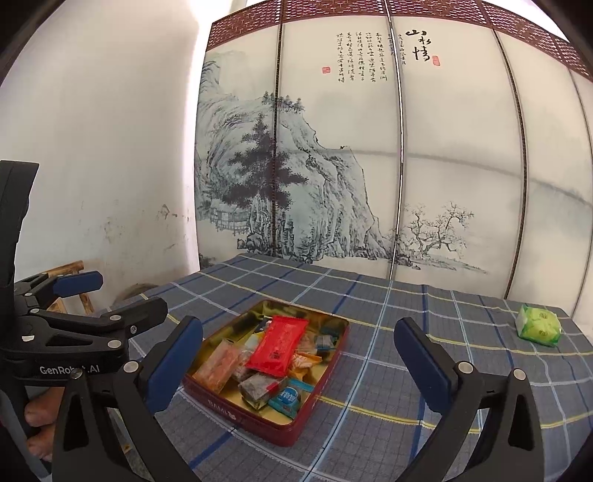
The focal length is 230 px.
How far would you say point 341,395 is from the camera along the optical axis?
270 mm

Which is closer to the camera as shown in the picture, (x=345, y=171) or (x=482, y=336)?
(x=482, y=336)

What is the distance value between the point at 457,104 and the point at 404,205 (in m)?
0.463

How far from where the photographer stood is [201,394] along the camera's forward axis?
0.740 feet

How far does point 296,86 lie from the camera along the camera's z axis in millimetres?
758

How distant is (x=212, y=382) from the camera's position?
9.97 inches

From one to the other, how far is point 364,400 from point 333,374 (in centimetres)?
6.9

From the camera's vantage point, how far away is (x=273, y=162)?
0.886 meters

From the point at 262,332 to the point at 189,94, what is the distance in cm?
129.0

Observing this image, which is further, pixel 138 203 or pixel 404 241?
pixel 138 203

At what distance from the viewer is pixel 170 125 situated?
36.56 inches

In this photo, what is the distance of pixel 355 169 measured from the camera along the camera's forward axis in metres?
0.776

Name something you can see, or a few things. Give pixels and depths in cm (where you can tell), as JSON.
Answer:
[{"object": "red packet", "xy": [278, 342], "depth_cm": 31.6}, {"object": "green snack pack", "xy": [540, 326]}]

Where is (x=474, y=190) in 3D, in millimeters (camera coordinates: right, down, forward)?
(612, -209, 591)

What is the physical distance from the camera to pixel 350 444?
0.190 m

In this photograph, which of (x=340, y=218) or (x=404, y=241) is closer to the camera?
(x=404, y=241)

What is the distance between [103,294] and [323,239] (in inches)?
41.73

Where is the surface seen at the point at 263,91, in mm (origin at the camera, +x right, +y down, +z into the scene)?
(-147, -696, 810)
